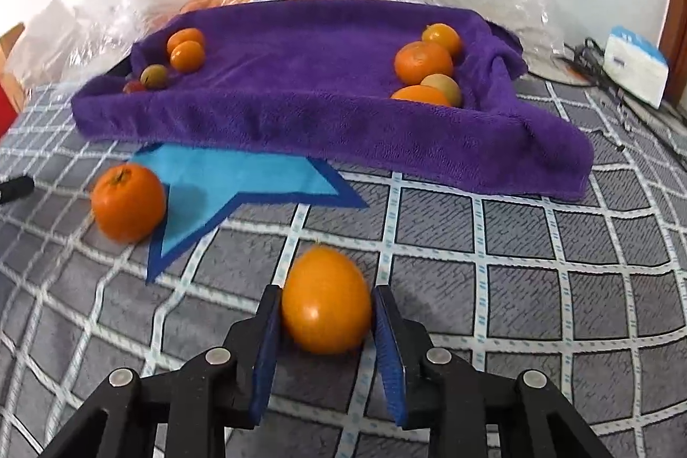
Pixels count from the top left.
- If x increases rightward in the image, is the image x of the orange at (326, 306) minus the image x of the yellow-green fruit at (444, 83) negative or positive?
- Negative
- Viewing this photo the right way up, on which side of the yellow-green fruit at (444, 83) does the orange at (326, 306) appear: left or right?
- Left
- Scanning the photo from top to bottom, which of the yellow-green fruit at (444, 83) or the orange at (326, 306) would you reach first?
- The yellow-green fruit
